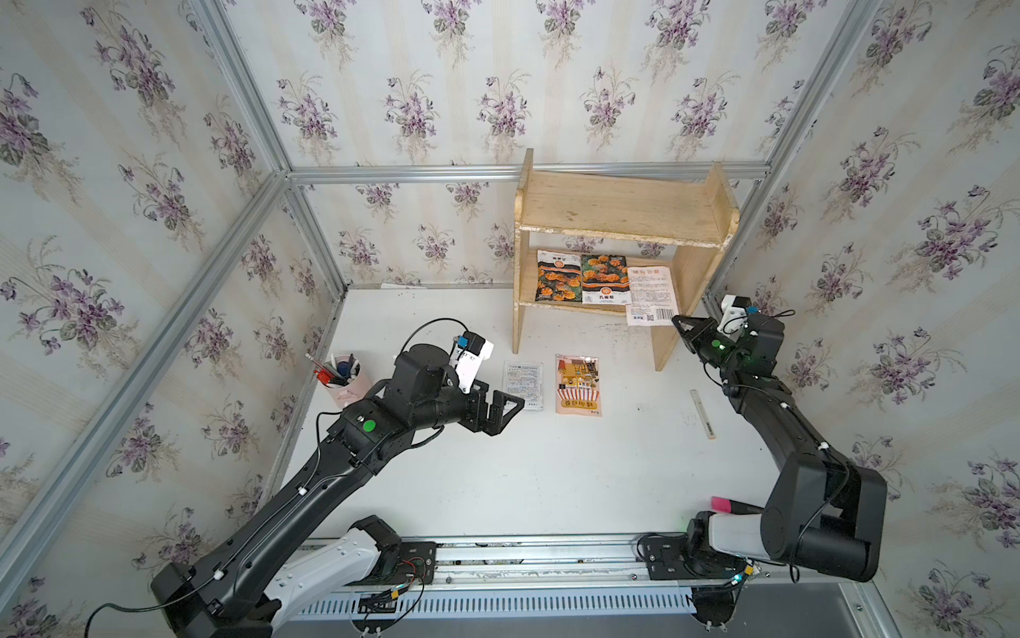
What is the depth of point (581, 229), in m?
0.732
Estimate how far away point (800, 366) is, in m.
0.928
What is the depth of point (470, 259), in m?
1.193
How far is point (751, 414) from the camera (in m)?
0.600
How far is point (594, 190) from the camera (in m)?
0.817
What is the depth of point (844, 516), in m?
0.459
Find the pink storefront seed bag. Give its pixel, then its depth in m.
(577, 378), 1.011 m
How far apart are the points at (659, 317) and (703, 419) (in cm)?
29.2
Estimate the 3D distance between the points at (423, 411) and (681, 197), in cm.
66.0
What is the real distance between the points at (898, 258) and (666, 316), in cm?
40.5
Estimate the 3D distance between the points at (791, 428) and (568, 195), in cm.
56.0
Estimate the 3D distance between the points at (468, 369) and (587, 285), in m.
0.447
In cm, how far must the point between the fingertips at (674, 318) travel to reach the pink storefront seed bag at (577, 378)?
29.0
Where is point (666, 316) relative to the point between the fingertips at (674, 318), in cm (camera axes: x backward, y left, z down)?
-1.1, 1.2, -0.5
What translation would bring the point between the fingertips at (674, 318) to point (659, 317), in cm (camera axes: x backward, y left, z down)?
-1.0, 3.0, -0.2
